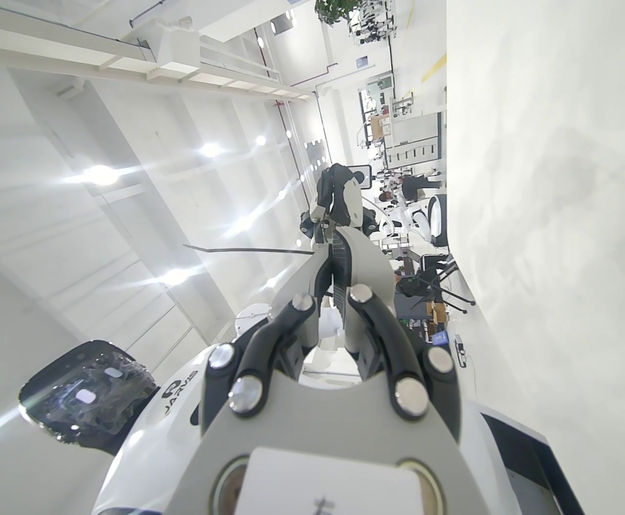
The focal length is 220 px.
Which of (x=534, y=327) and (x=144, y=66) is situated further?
(x=144, y=66)

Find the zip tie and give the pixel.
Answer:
(243,250)

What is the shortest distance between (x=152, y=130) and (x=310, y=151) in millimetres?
4741

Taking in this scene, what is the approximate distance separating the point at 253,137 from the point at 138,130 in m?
3.159

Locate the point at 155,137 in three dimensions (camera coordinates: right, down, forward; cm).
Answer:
(-463.7, -271.9, 574.2)

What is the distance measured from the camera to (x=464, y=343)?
2.995 meters

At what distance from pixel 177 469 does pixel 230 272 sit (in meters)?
6.772

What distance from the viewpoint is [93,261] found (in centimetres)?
452.0

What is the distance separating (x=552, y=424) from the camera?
20.8 centimetres

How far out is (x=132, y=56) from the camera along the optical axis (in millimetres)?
4460

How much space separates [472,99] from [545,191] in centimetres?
21.5

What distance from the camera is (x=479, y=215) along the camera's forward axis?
0.340 meters

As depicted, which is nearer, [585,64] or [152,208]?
[585,64]

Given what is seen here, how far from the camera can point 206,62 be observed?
616.3 cm

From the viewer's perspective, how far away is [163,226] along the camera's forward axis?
5.635 meters

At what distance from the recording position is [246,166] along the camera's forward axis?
7.428 metres

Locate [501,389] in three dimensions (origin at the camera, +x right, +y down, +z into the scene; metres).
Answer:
(1.561, 1.372, 2.002)
